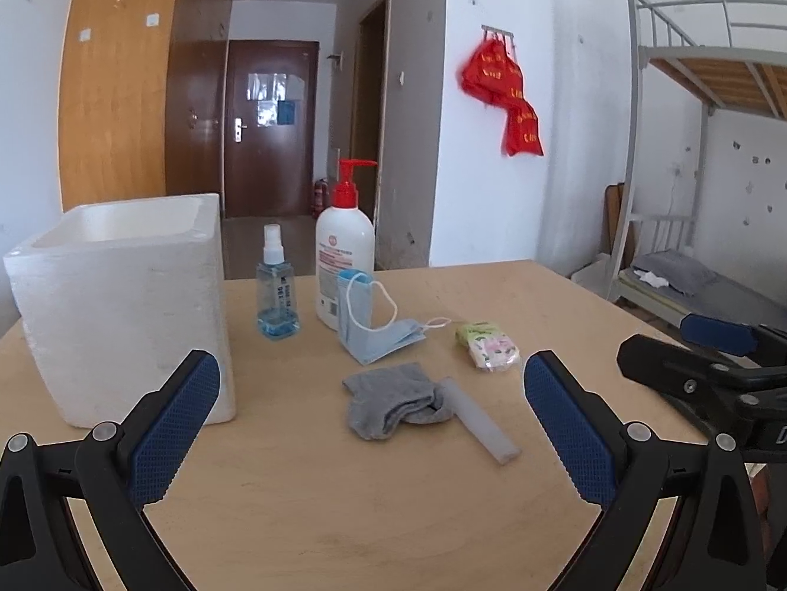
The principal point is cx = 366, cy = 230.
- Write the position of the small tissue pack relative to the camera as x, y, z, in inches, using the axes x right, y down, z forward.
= (4.9, 4.1, 14.3)
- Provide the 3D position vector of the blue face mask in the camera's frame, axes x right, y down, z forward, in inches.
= (0.1, 4.2, 15.0)
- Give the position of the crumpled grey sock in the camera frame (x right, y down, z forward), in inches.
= (0.8, 5.0, 11.2)
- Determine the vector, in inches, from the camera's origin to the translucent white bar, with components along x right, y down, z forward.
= (3.6, 5.8, 10.8)
